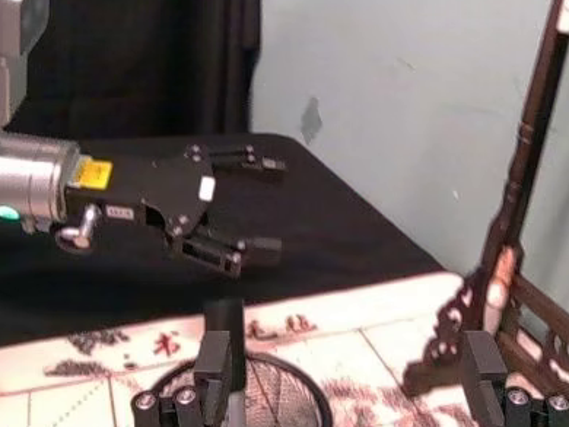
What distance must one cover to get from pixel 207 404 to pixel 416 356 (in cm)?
35.8

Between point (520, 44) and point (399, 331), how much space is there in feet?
0.90

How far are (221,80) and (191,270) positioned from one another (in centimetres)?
58.6

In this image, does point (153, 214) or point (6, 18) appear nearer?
point (6, 18)

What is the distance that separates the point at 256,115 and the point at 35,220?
2.349 ft

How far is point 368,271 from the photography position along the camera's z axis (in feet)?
1.90

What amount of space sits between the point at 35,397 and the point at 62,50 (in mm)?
669

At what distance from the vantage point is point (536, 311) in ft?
1.19

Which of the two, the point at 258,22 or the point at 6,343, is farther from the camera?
the point at 258,22

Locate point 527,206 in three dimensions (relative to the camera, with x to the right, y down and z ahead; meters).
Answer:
(0.153, -0.004, 0.354)

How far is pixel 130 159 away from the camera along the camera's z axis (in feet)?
1.39

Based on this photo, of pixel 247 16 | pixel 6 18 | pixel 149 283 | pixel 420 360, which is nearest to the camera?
pixel 6 18

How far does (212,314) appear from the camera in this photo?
0.30 metres

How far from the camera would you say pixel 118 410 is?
0.40 meters

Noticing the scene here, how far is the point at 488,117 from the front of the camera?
53.2 centimetres

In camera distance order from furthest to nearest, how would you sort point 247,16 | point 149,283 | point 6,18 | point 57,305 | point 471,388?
point 247,16 > point 149,283 > point 57,305 > point 6,18 > point 471,388

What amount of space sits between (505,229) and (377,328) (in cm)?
17.0

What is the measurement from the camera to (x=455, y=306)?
1.340 ft

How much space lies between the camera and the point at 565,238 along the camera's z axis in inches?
18.21

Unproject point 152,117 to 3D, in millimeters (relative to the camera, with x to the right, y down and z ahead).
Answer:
(-240, -177, 1057)

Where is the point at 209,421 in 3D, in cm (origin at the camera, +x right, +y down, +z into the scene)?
(-1.7, 4.8, 13.7)

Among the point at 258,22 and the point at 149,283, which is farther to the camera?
the point at 258,22

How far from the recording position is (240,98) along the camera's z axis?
109.6 centimetres
